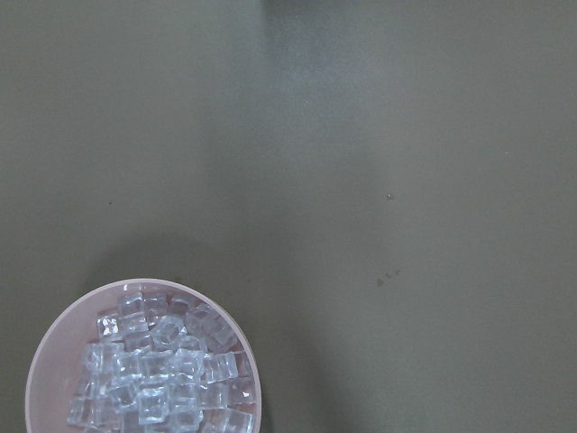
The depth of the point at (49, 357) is 35.7 cm.
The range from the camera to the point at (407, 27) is 45.2 cm.
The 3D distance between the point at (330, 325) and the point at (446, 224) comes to 15.6 cm.
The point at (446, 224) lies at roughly 42.3 cm from the camera.
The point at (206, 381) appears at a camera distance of 36.7 cm.
